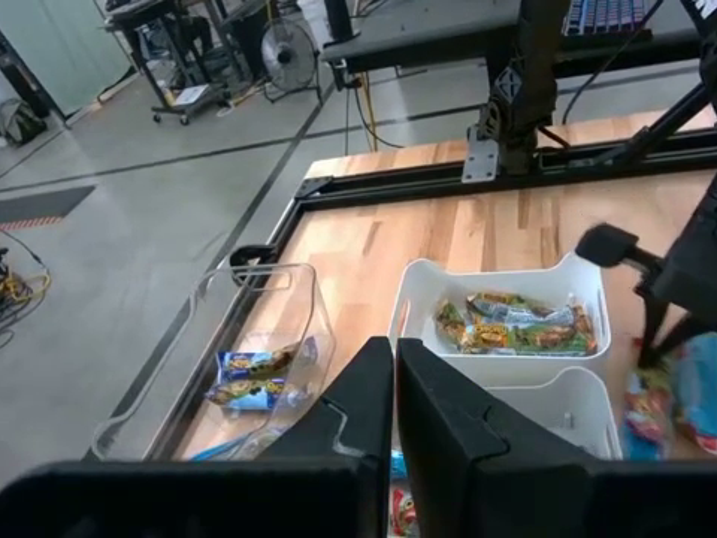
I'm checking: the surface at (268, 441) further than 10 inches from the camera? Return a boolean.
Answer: true
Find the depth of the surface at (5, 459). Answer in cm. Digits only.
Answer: 186
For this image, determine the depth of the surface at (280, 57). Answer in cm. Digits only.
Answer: 376
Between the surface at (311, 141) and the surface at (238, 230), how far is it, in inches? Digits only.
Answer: 37
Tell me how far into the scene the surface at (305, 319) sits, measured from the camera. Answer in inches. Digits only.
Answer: 25
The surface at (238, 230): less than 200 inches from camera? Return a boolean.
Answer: true
